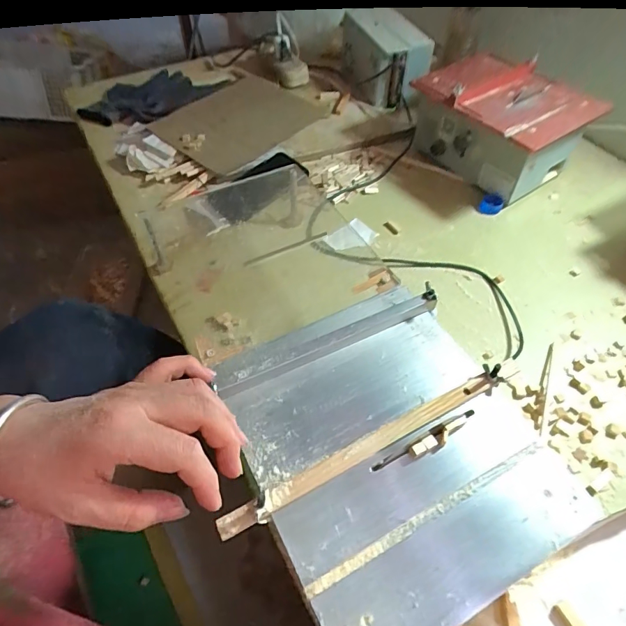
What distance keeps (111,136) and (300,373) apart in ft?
1.876

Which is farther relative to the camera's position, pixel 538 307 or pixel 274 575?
pixel 274 575

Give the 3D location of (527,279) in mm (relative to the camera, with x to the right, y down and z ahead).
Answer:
(290, -45, 588)

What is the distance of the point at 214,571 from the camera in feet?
2.029

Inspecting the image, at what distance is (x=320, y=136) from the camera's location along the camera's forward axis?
687mm

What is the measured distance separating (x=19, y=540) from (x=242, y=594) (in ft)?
1.137

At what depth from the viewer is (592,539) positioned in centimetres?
40.1

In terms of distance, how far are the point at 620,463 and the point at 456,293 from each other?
0.828 feet

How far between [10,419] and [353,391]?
0.252m

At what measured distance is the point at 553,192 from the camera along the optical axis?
695 mm

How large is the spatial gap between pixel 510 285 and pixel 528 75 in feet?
1.139

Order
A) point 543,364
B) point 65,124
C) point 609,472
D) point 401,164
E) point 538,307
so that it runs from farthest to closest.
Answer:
point 65,124 → point 401,164 → point 538,307 → point 543,364 → point 609,472

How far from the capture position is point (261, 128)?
0.713 m

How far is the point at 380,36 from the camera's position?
841mm

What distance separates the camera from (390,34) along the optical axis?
2.860 ft

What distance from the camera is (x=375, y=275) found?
1.530 feet

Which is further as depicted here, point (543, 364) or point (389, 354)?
point (543, 364)

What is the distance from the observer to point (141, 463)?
25.3 cm

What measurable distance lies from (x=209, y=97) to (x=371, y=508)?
559mm

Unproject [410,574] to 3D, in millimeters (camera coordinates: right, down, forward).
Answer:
(69, 185, 310)

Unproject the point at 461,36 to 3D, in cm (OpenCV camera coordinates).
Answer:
(27.7, -51.4, 80.8)

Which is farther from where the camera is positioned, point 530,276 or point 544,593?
point 530,276

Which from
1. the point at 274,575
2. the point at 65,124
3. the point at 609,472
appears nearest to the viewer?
the point at 609,472
